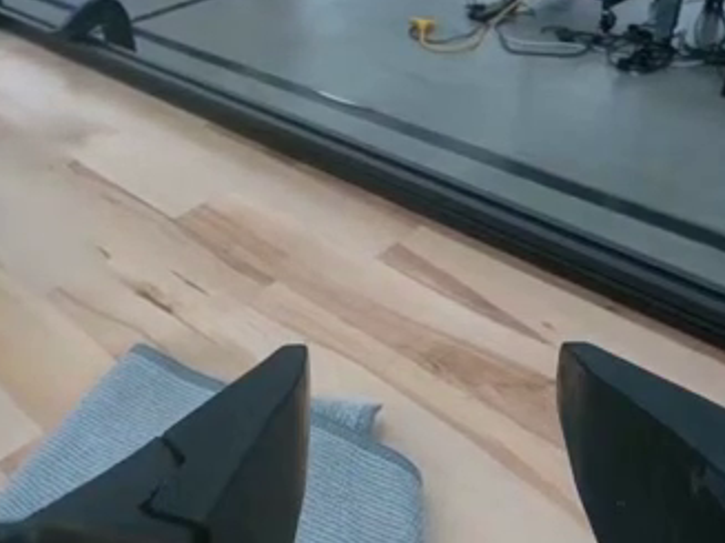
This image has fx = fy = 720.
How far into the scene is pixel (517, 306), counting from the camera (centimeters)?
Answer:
35.3 centimeters
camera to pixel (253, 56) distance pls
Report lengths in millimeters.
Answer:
2893 millimeters
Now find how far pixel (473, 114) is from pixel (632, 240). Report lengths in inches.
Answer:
32.1 inches
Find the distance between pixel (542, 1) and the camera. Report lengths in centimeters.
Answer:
320.0 centimeters
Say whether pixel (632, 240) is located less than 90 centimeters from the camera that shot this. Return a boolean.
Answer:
false
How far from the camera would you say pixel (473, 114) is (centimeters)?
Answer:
240.1 centimeters
